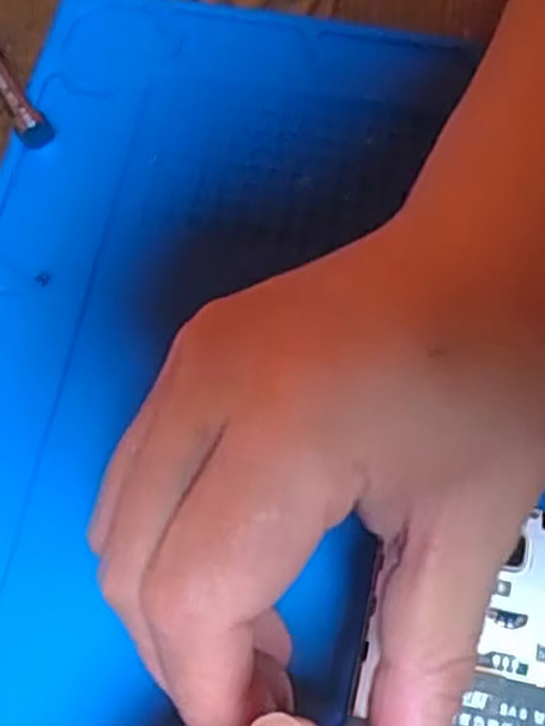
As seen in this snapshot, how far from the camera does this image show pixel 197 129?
0.313 meters

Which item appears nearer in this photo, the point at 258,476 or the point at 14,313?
the point at 258,476

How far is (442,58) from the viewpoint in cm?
32.0

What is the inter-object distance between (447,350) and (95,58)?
219 mm

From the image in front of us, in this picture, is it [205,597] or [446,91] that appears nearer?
[205,597]

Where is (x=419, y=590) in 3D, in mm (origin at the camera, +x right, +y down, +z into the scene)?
(30, 46, 176)

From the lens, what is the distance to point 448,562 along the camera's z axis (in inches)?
6.93

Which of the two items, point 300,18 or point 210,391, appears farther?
point 300,18

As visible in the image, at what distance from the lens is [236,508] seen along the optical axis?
0.150 m

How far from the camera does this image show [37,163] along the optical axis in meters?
0.310

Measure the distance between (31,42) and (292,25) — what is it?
99 mm

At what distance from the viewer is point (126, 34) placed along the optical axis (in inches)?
12.83

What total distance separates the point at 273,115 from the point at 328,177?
3.3cm

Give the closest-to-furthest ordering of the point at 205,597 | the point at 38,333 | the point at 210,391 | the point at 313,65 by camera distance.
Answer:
the point at 205,597 → the point at 210,391 → the point at 38,333 → the point at 313,65

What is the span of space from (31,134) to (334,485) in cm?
20.8

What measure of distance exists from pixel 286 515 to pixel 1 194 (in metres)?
0.199

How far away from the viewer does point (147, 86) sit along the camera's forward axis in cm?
32.0

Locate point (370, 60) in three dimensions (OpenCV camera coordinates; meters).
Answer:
(0.037, -0.113, 0.321)

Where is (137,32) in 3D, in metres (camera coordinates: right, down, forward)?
(-0.051, -0.124, 0.327)

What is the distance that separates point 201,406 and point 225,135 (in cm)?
17.0

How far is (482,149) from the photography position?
0.765 feet

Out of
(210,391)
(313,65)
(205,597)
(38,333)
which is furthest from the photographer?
(313,65)

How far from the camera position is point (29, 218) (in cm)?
30.0
